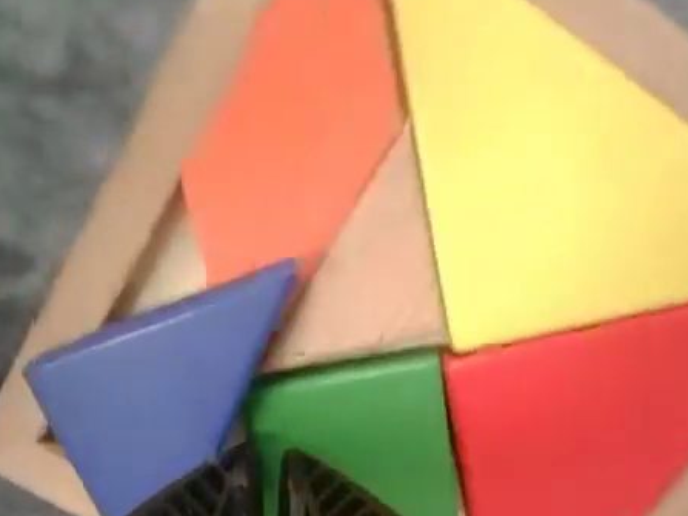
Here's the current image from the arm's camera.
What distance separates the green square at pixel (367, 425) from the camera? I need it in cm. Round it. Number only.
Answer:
12
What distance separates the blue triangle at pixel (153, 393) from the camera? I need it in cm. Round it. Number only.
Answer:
11
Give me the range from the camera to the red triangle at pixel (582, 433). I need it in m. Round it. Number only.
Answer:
0.12
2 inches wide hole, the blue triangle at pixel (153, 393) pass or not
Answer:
yes
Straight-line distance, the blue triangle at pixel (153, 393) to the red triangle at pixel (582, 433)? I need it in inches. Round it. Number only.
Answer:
3
